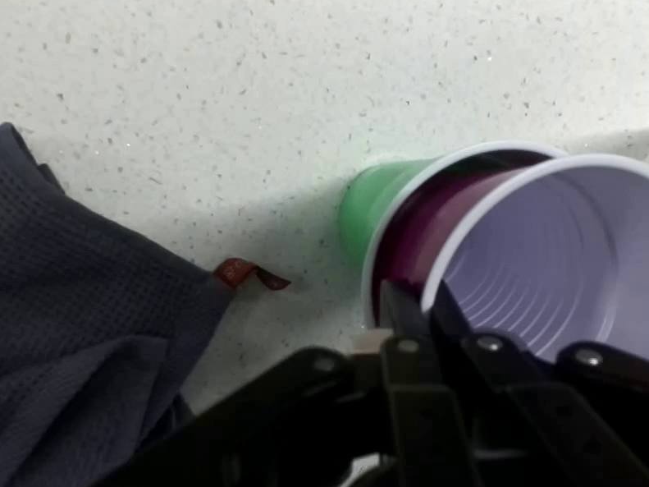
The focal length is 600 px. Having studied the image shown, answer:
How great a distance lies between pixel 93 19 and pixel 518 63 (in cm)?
20.2

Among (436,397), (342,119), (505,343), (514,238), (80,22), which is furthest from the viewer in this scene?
(342,119)

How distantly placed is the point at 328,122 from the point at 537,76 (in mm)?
110

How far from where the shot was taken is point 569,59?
31.2cm

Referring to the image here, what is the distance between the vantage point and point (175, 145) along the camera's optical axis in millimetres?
282

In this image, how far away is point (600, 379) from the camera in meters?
0.12

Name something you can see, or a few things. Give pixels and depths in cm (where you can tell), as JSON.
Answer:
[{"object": "green cup", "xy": [378, 195]}, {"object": "ribbed purple cup", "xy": [567, 250], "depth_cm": 21.5}]

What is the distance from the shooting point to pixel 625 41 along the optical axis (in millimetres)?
315

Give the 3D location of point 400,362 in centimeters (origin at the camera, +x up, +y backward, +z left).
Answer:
(-2.4, -12.1, -1.5)

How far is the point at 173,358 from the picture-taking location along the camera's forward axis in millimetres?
286

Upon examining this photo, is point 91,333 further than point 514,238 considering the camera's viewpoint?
Yes

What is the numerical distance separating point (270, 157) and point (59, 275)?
11.2 centimetres

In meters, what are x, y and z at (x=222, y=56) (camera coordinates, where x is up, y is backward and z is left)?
(0.086, -0.278, 0.047)

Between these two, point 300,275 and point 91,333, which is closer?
point 91,333

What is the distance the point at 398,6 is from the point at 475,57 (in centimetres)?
4.6

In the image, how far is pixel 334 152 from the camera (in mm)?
298

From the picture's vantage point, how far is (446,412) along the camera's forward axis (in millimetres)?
98

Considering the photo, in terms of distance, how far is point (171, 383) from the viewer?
11.15 inches
